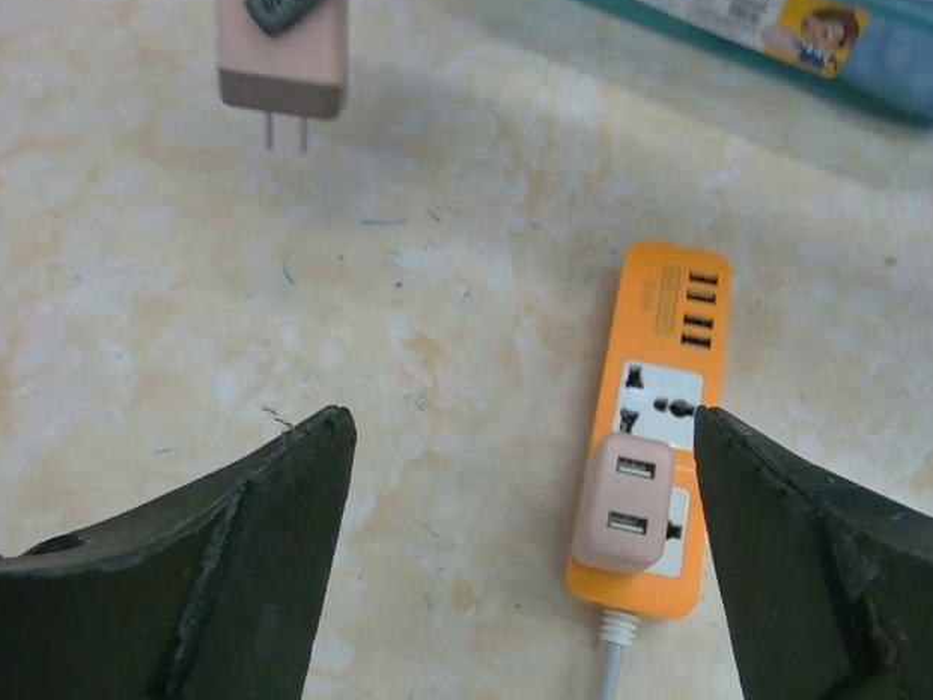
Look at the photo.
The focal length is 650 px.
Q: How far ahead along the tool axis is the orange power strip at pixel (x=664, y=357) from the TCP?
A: about 9.0 centimeters
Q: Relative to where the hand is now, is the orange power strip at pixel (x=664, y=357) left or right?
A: right
